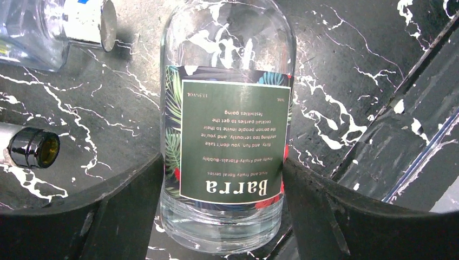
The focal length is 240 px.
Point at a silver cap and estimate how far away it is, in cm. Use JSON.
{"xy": [90, 14], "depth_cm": 14.0}
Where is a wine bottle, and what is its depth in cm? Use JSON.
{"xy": [29, 144], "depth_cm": 15.1}
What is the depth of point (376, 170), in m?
0.253
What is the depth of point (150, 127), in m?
0.211
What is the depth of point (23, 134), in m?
0.151
